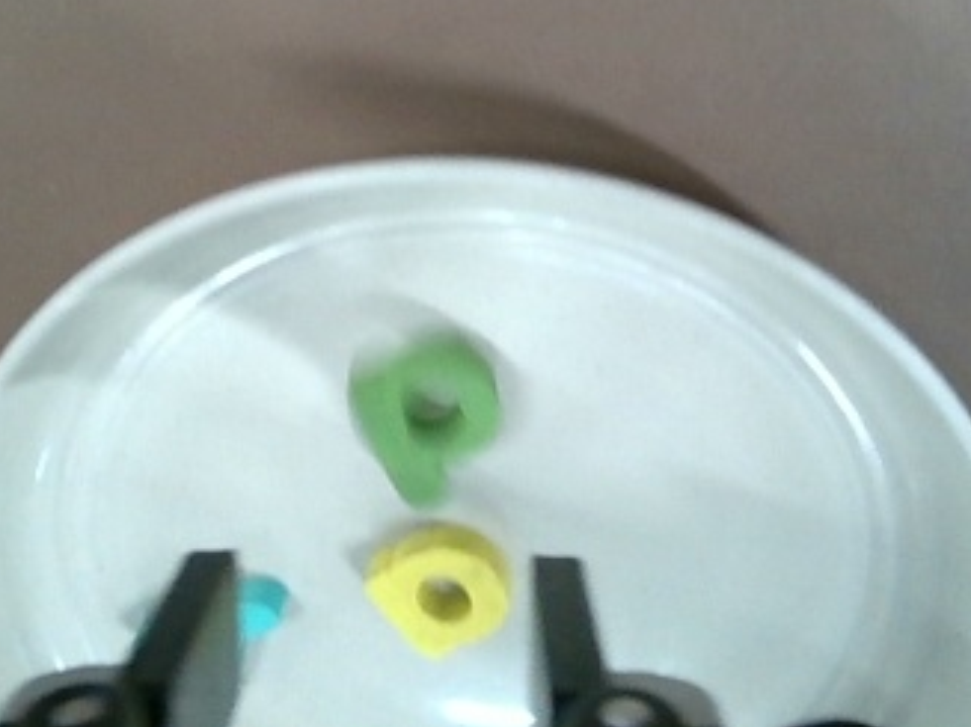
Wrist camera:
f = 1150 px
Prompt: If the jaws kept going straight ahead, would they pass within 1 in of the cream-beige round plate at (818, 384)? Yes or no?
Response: no

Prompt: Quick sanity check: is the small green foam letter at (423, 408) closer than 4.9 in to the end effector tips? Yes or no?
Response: yes

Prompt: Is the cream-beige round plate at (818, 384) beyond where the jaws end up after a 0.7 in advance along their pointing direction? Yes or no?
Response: yes

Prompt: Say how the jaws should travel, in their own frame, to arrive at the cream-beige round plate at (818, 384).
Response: right: 2.8 in, up: 1.0 in, forward: 1.5 in

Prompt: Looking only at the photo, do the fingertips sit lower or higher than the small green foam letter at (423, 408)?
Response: lower

